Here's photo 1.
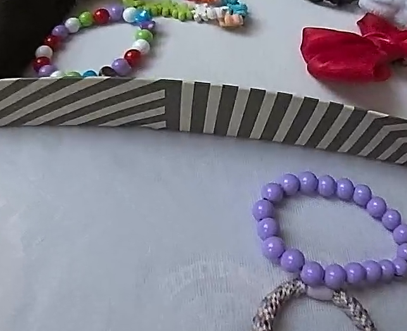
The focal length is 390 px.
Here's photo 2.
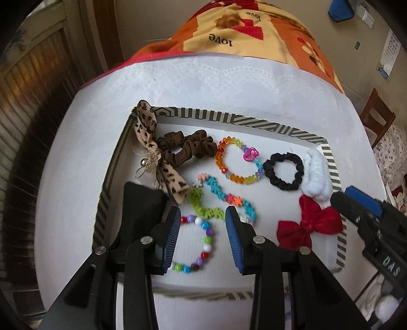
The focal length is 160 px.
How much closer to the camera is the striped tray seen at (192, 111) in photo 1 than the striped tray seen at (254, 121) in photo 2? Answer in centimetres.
4.4
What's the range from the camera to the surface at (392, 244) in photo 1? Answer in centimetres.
16.4
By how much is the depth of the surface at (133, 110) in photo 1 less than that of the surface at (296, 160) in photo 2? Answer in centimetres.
3.7
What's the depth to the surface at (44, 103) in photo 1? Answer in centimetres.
16.7
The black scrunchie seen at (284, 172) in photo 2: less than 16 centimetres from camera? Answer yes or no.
No.
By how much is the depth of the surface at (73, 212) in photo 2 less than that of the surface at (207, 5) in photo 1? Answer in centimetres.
8.1
